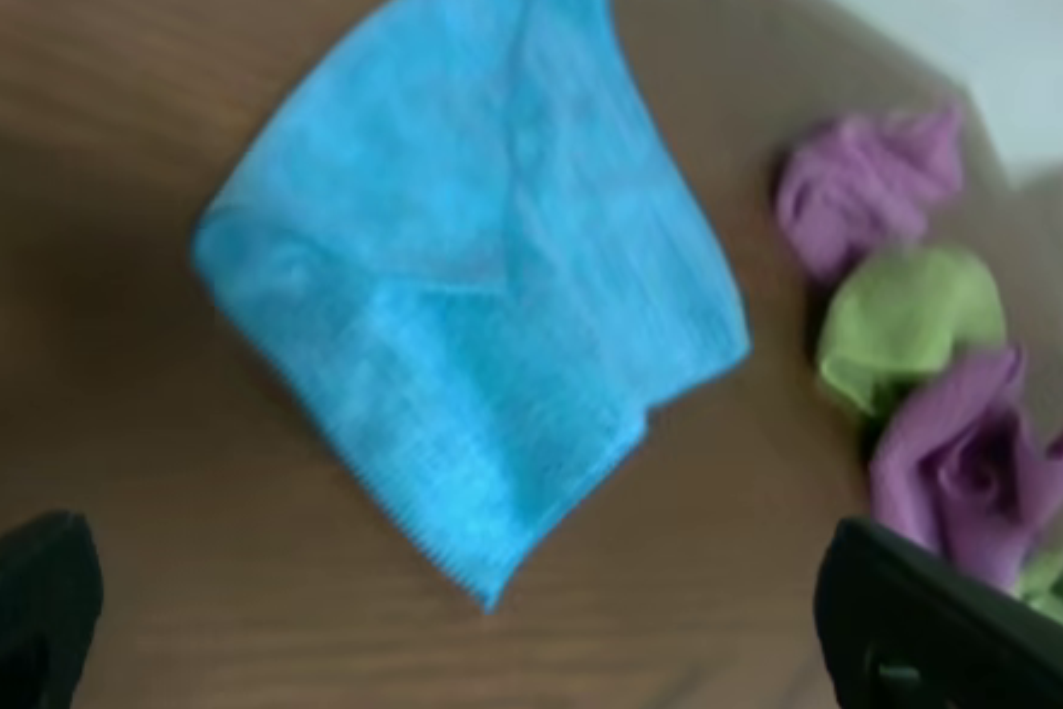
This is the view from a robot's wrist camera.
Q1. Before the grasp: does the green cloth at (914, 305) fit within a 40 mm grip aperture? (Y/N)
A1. N

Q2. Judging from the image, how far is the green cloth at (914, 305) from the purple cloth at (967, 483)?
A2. 123 mm

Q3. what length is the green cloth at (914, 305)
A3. 117 mm

